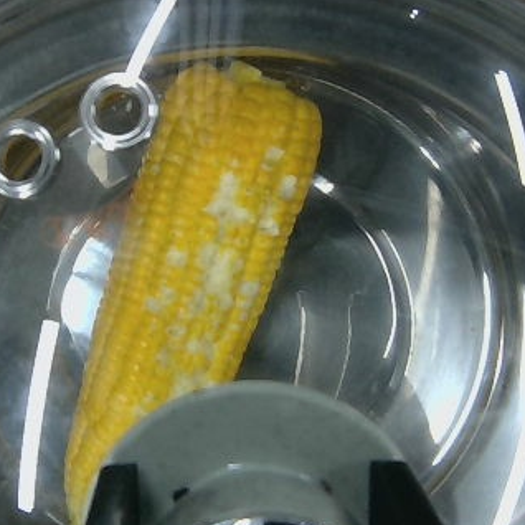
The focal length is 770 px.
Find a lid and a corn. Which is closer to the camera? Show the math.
Lid: at (496, 284), depth ≈ 26.0 cm
Corn: at (231, 157), depth ≈ 22.2 cm
Comparison: 22.2 < 26.0
Closer to the camera: corn
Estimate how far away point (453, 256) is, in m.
0.270
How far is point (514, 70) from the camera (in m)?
0.190
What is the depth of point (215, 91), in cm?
21.9
